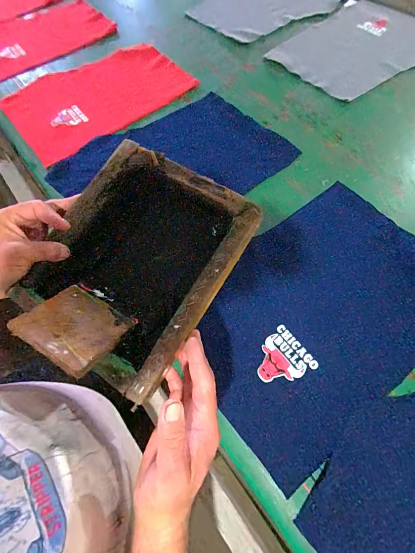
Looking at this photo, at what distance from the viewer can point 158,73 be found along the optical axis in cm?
79.2

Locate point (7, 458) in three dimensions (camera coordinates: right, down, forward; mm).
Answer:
(-174, 154, 275)

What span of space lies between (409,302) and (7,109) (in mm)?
1114

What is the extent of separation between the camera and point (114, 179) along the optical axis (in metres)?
0.398

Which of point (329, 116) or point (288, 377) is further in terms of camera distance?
point (329, 116)

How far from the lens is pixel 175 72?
79.1cm

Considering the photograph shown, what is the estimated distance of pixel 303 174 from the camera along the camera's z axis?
0.627m

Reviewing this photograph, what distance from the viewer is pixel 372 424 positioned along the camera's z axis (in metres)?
0.462

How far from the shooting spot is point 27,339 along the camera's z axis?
321mm

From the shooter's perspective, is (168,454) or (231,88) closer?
(168,454)

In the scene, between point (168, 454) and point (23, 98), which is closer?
point (168, 454)

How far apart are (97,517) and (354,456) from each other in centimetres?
33.9

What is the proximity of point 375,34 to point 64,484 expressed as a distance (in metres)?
1.183

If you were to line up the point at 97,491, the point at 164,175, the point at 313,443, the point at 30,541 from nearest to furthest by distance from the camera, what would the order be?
the point at 30,541, the point at 97,491, the point at 164,175, the point at 313,443

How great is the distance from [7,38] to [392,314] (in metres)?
1.601

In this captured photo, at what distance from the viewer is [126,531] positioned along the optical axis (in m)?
0.329

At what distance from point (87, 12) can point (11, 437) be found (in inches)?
44.52

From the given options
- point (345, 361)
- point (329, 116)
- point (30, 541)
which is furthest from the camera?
point (329, 116)

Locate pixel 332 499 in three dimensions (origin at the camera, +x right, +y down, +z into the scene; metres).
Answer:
(0.164, 0.288, 0.432)

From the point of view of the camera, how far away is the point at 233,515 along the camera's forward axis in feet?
1.431

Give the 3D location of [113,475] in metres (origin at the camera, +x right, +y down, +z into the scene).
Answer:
(-0.100, 0.207, 0.340)

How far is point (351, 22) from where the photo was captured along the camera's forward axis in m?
0.828

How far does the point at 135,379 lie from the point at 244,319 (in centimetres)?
23.1
